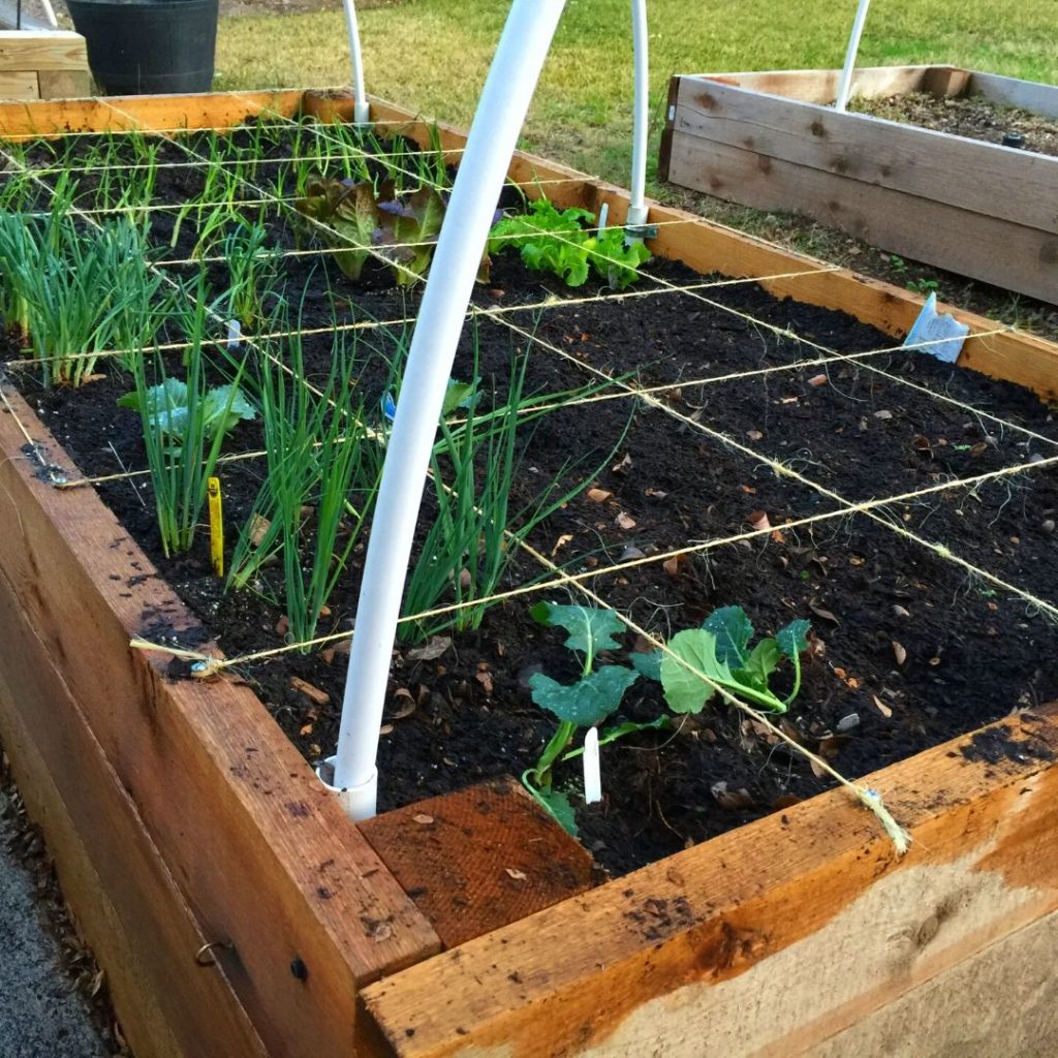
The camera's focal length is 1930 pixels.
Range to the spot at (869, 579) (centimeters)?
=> 202
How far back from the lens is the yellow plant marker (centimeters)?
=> 191
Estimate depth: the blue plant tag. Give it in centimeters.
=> 256
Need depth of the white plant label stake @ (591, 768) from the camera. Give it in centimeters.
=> 169
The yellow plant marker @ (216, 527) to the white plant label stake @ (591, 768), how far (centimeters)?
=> 47
